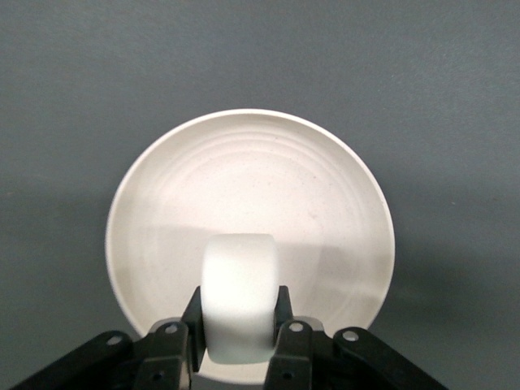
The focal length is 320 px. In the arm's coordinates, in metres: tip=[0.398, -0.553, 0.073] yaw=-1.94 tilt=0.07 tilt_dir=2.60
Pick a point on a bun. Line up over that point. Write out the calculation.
Bun: at (240, 296)
Going straight down, the gripper lands at: (242, 317)
Error right in the image: about 0.002 m
Error up in the image: about 0.021 m
Image right, in the arm's axes = (cos(yaw), sin(yaw)) = (cos(-1.94), sin(-1.94)) = (-0.361, -0.933)
Image up, in the arm's axes = (-sin(yaw), cos(yaw)) = (0.933, -0.361)
Move = error right * image right + error up * image up = 0.002 * (-0.361, -0.933) + 0.021 * (0.933, -0.361) = (0.019, -0.009) m
New position = tip + move = (0.398, -0.553) + (0.019, -0.009) = (0.417, -0.562) m
Distance to move = sqrt(0.019^2 + (-0.009)^2) = 0.021 m
Already lined up (within 0.02 m)? 0.021 >= 0.02, so no
